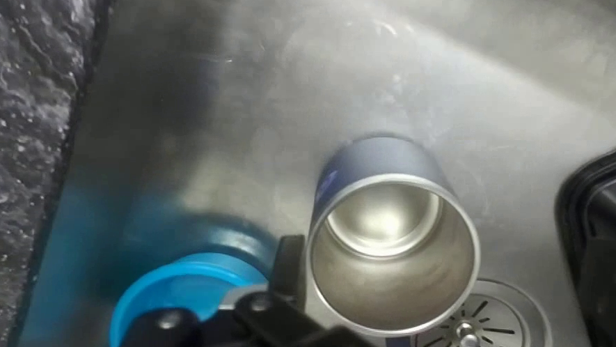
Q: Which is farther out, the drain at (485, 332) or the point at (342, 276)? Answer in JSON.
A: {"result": "drain at (485, 332)"}
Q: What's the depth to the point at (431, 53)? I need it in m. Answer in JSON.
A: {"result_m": 0.314}
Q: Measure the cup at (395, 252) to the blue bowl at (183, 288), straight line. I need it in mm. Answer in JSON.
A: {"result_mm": 147}
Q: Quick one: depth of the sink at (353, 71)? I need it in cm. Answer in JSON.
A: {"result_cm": 32.2}
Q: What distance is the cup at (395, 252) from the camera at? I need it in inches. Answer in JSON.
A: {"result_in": 13.8}
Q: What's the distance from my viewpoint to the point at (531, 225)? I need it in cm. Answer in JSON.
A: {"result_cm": 33.7}
